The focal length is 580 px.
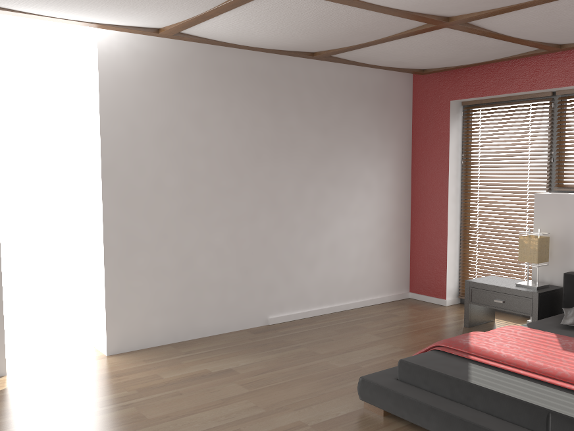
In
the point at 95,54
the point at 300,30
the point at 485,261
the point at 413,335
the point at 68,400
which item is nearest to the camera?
the point at 68,400

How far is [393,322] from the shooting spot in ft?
17.7

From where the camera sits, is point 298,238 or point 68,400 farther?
point 298,238

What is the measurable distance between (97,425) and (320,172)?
3.16m

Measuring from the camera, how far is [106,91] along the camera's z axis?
432cm

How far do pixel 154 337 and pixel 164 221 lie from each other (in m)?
0.93

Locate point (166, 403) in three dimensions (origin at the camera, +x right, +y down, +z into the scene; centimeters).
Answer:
(-73, 114, 352)

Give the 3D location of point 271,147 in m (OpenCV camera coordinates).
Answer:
(-0.14, -0.61, 5.24)

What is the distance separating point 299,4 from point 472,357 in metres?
2.27

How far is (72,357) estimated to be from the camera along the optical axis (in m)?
4.41

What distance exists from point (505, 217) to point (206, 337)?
3.07 meters

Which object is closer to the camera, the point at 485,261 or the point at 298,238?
the point at 298,238

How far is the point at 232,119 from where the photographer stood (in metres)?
4.97

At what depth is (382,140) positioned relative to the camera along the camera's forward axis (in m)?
6.06

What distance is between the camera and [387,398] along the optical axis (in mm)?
3243

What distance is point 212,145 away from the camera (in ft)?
16.0

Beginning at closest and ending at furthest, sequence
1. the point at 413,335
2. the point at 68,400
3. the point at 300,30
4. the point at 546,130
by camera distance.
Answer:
the point at 68,400 → the point at 300,30 → the point at 413,335 → the point at 546,130

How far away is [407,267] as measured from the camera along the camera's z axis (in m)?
6.41

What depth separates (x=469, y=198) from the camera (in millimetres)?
5966

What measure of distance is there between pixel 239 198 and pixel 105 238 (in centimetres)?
122

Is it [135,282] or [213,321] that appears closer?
[135,282]

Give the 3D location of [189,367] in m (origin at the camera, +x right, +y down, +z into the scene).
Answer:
(-0.70, 1.09, 4.17)

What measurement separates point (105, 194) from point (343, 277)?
100 inches
